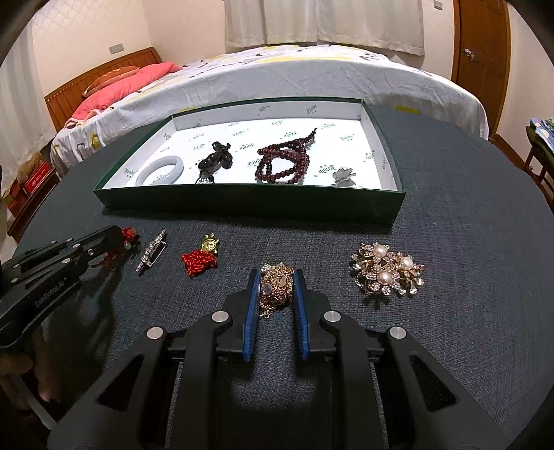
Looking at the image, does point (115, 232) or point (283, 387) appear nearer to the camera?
point (283, 387)

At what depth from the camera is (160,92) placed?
49.1 centimetres

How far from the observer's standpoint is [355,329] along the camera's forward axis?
0.222 ft

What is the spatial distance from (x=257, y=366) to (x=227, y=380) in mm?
20

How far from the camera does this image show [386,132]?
267 millimetres

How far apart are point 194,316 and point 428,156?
12.14 inches

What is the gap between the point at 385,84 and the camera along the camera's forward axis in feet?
1.18

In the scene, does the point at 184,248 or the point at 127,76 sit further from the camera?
the point at 127,76

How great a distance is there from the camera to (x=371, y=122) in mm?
216

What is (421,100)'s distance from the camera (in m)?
0.35

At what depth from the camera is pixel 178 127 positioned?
33.5 cm

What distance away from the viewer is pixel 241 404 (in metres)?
0.08

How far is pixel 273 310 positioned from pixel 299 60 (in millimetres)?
506

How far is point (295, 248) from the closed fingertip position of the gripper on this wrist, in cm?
3.0

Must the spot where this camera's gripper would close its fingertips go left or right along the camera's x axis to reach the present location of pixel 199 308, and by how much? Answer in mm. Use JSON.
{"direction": "left", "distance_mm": 52}

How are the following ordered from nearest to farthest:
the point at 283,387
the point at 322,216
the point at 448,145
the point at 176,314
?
the point at 283,387
the point at 176,314
the point at 322,216
the point at 448,145

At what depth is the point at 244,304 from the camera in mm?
85

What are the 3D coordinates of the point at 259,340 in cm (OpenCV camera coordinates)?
(-1.0, 6.8, 11.0)

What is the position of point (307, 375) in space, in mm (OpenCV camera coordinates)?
(17, 82, 93)

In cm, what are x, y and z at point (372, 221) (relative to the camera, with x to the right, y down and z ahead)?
(7.2, -0.2, 15.0)

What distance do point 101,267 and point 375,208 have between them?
250mm

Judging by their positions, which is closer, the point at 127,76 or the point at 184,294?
the point at 184,294

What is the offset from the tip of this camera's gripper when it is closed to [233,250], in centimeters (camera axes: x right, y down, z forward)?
(-3.3, -1.7, 2.5)

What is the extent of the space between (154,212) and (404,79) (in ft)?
1.78

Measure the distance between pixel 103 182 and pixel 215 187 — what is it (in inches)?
7.55

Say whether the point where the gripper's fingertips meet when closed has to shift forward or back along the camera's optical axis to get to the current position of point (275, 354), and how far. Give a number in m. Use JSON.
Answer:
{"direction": "back", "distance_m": 0.026}

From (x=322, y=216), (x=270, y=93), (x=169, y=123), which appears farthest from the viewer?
(x=270, y=93)
